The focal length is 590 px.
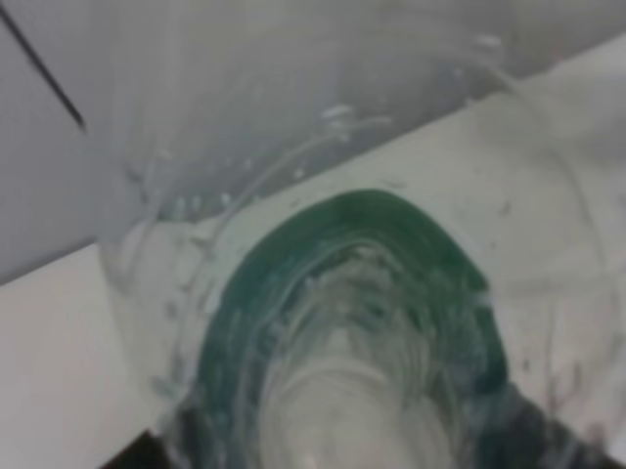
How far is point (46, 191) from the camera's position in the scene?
281 mm

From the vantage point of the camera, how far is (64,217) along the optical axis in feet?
0.958

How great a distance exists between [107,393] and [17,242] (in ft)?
0.345

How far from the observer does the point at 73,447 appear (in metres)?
0.213

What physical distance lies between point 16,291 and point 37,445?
0.325ft

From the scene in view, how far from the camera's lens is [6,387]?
0.245 meters

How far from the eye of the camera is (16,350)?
0.260m

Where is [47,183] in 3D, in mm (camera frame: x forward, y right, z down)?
(278, -126, -26)

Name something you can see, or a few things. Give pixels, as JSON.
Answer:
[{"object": "bottle", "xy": [341, 146]}]

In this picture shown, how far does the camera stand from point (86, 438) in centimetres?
21.5

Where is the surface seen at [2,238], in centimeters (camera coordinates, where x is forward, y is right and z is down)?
(28.4, -15.0, 0.0)

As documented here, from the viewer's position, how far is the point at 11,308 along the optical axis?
0.283m

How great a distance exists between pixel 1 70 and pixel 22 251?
9.5cm

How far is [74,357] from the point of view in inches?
9.82
